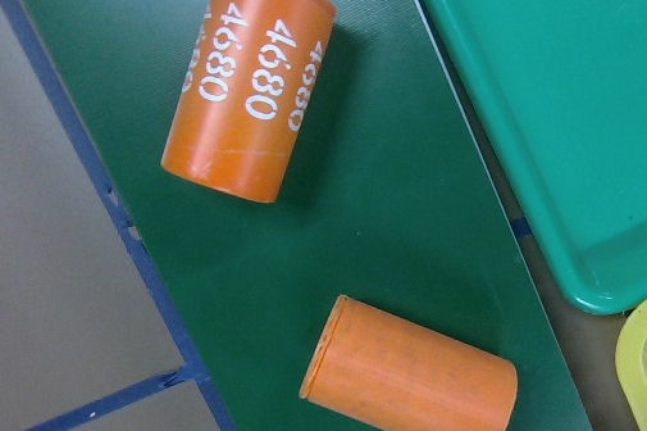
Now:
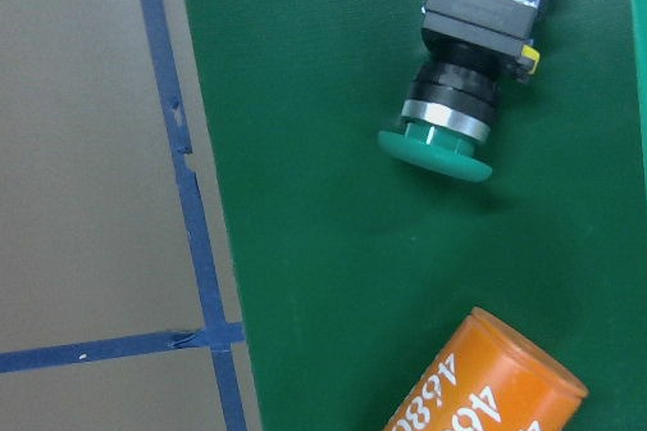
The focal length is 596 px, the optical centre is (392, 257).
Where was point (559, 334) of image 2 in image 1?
[446, 293]
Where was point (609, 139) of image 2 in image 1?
[438, 131]
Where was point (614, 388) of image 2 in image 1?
[502, 324]
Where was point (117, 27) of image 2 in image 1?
[44, 140]
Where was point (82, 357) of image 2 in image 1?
[92, 415]
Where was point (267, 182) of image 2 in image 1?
[184, 238]
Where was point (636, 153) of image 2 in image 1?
[463, 136]
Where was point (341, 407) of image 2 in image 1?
[293, 397]
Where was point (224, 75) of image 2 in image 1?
[127, 164]
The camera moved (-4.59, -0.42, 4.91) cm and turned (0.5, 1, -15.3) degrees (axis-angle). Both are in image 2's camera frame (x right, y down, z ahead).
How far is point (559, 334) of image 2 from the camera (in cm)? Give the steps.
In image 1: (446, 293)
Lens distortion: small
Without the rotation = (446, 293) rotated by (-0.5, -1, 15.3) degrees = (424, 310)
Parallax in x = 424 - 559 = -135 px
Pixels from centre = 424 - 392 = 32 px
Depth = (focal length * move right - pixels from centre * move ahead) / parallax = (596 * (-4.59) - 32 * 4.91) / (-135) = (-2735.64 - 157.12) / (-135) = -2892.76 / (-135) = 21.4 cm
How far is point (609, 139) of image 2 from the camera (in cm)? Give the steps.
In image 1: (438, 131)
Lens distortion: small
Without the rotation = (438, 131) rotated by (-0.5, -1, 15.3) degrees = (458, 152)
Parallax in x = 458 - 609 = -151 px
Pixels from centre = 458 - 392 = 66 px
Depth = (focal length * move right - pixels from centre * move ahead) / parallax = (596 * (-4.59) - 66 * 4.91) / (-151) = (-2735.64 - 324.06) / (-151) = -3059.7 / (-151) = 20.3 cm
